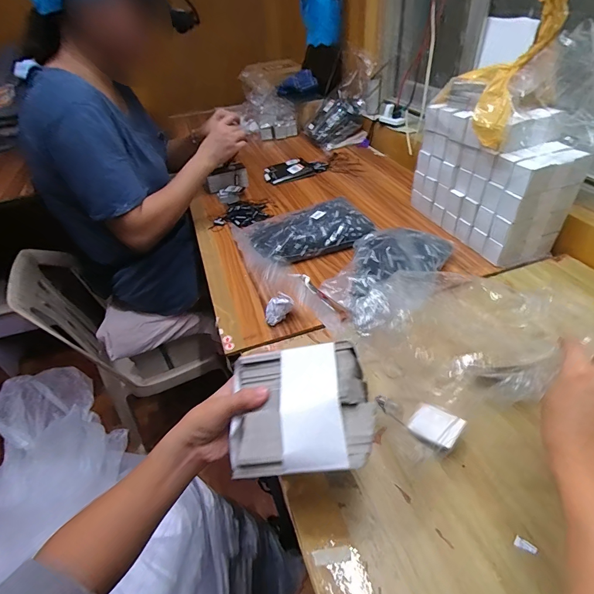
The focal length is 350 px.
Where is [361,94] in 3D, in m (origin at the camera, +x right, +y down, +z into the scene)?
(0.204, -0.645, 1.119)

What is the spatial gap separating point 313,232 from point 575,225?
1.503 feet

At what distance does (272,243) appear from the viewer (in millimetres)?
717

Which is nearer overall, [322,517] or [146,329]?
[322,517]

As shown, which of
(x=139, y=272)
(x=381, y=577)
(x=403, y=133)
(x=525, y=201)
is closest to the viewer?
(x=381, y=577)

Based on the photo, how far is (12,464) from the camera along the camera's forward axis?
0.77 m

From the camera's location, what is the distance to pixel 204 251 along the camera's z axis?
2.488ft

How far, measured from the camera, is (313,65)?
1.32 metres

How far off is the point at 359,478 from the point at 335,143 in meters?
1.05

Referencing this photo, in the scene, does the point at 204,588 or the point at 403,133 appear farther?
the point at 403,133

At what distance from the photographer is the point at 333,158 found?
110.5 cm

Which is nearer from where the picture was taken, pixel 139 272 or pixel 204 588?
pixel 204 588

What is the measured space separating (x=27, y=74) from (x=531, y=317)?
0.96 m

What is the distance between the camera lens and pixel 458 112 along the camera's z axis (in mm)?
627

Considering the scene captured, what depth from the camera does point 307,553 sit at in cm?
32.8

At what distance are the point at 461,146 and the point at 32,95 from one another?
79.8 centimetres

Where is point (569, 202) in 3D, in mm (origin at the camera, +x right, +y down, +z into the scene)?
(458, -159, 592)

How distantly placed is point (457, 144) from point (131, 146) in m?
0.66

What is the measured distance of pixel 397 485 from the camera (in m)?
0.36

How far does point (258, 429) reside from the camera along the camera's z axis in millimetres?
288

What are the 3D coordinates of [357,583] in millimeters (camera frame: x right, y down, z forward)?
(53, 251, 309)

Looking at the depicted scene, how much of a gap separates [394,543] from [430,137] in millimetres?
701

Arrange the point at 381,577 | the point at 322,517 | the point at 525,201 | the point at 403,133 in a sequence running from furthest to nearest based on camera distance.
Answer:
the point at 403,133, the point at 525,201, the point at 322,517, the point at 381,577
